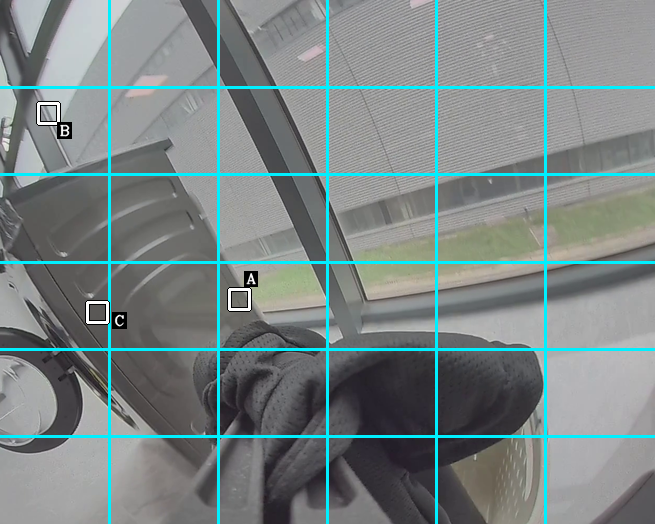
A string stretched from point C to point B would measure 74.1 inches.
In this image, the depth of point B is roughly 40.6 inches.
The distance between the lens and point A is 25.7 inches.
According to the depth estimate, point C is 13.5 inches from the camera.
